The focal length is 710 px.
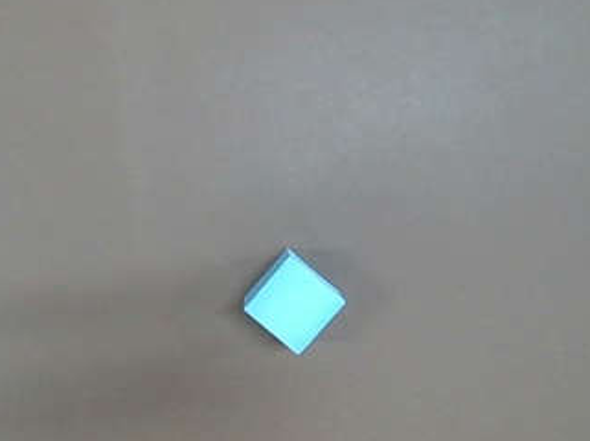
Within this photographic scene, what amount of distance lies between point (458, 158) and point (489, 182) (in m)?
0.035

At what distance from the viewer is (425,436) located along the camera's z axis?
65.8cm

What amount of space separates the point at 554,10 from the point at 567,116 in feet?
0.300

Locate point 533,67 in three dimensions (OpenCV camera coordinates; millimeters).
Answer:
(204, -132, 636)

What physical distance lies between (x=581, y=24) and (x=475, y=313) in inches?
10.44

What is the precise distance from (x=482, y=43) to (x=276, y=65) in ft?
0.585

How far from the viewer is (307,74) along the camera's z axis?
24.78 inches

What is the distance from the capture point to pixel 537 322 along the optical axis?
654mm

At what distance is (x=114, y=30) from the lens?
2.032 ft

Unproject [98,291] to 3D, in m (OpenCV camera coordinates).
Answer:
(-0.180, 0.065, 0.636)

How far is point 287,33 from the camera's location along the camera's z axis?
62.6 cm

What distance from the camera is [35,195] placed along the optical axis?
0.627 meters

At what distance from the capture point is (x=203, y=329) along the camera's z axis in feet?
2.109

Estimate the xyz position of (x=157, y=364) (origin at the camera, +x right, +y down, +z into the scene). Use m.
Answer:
(-0.128, 0.133, 0.643)

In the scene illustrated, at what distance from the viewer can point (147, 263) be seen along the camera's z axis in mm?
636

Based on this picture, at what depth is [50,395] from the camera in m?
0.642

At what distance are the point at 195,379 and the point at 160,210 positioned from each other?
0.521ft

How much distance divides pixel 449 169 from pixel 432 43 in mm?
111
